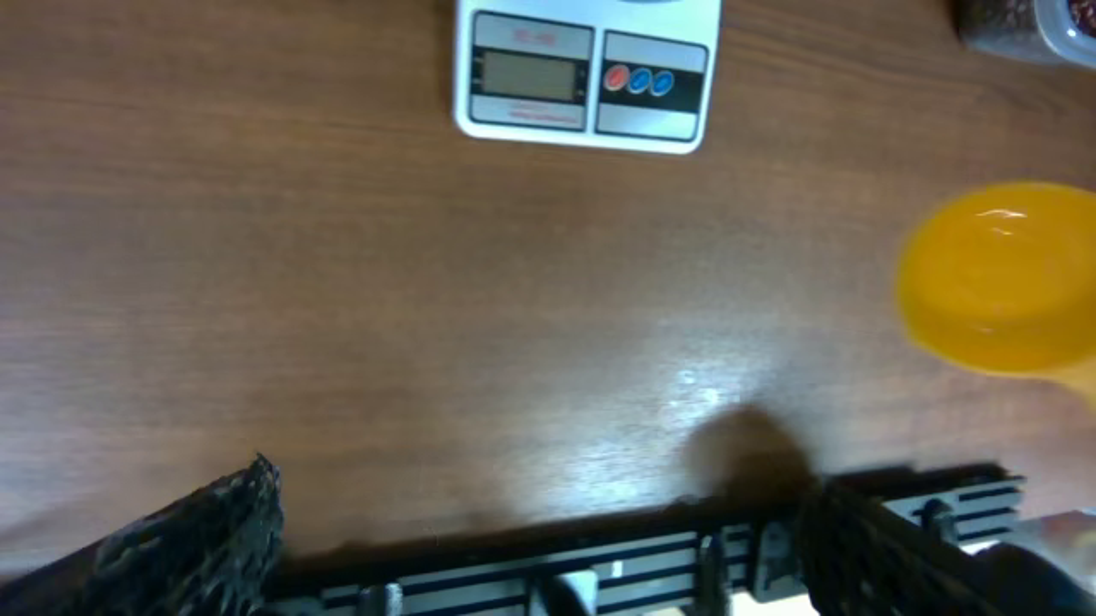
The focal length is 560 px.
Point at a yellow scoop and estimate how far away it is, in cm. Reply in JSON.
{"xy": [1004, 279], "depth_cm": 19.6}
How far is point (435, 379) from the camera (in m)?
0.34
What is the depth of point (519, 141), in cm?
32.5
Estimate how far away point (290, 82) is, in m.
0.28
